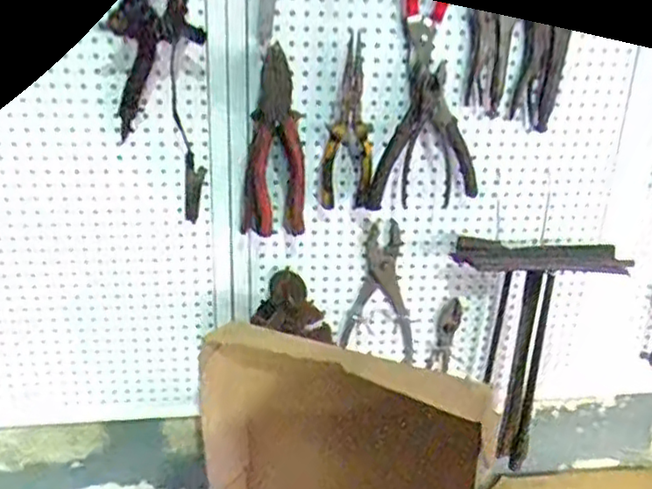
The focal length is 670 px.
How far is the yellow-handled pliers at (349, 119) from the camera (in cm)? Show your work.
Opposite edges: (359, 32), (355, 207)
Real size across the view ≈ 19.8 cm
Size in the image = sqrt((359 - 355)^2 + (207 - 32)^2) = 175 px
Depth = focal length * real size / size in the image = 670 * 19.8 / 175 = 75.8 cm
